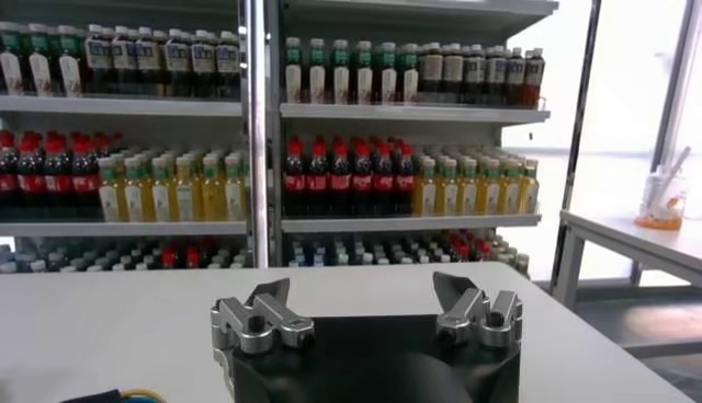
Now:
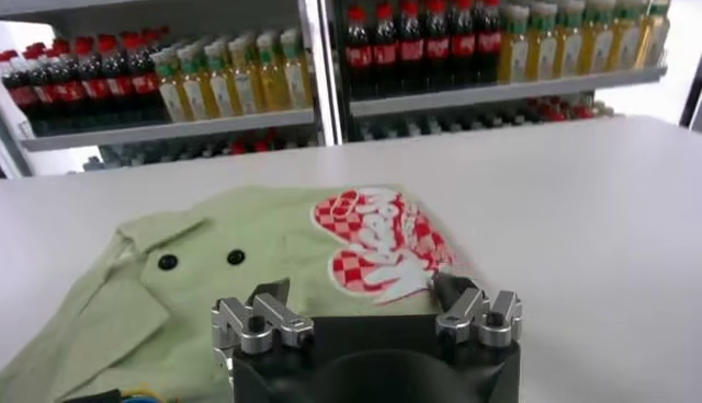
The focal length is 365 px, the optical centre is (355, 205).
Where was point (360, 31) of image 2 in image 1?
[296, 161]
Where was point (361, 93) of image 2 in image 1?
[293, 212]
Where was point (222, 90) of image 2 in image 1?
[162, 197]
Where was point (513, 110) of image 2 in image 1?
[429, 236]
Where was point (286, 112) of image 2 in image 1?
[222, 222]
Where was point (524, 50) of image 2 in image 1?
[433, 191]
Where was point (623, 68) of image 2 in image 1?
[510, 213]
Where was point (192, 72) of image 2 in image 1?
[136, 179]
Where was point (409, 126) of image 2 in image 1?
[336, 244]
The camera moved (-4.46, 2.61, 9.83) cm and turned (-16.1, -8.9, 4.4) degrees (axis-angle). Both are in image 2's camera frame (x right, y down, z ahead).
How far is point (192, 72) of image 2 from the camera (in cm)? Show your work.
Same point in image 1: (136, 179)
Lens distortion: small
Corrected for the turn = (136, 179) rotated by (16.1, 8.9, -4.4) degrees = (193, 92)
Parallax in y = 92 - 72 = 20 px
Pixels from centre = 92 - 205 = -113 px
Depth = (focal length * move down - pixels from centre * move ahead) / parallax = (365 * 2.61 - (-113) * 9.83) / 20 = (952.65 - (-1110.79)) / 20 = 2063.44 / 20 = 103.2 cm
